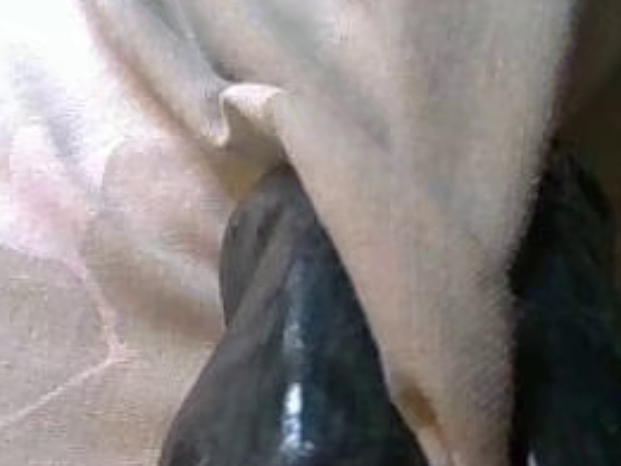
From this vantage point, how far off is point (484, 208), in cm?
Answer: About 6.6 cm
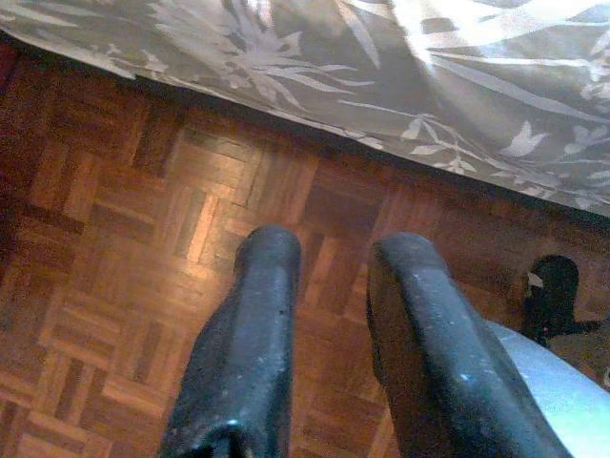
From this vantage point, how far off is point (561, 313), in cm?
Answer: About 62.4 cm
